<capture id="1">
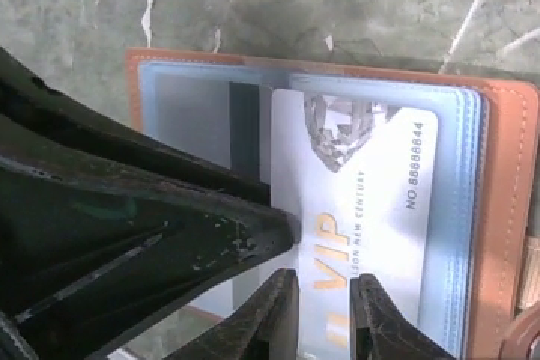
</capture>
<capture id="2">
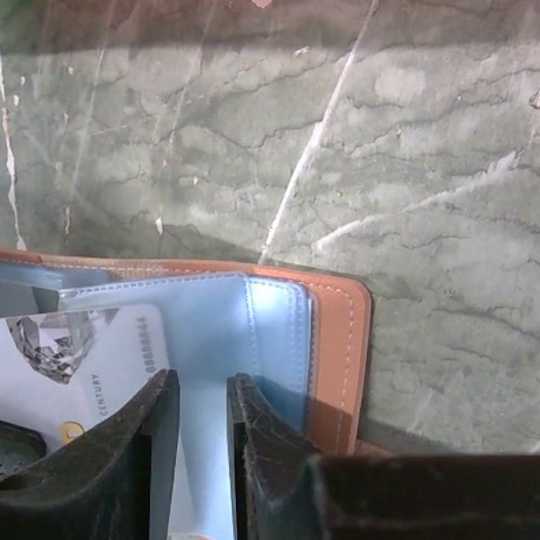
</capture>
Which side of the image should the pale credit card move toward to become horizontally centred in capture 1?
left
